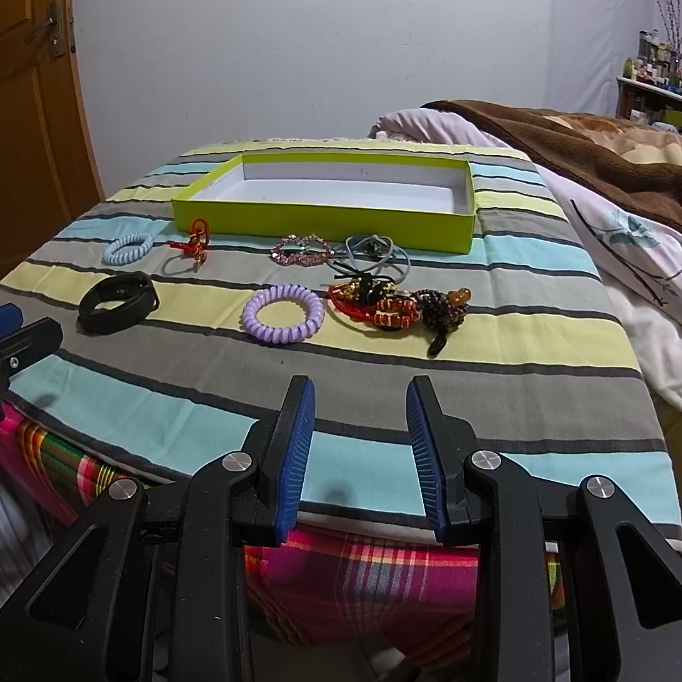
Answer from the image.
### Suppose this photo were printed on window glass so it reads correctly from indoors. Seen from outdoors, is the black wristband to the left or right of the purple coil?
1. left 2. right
2

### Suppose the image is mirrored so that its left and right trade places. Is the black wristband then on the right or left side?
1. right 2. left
1

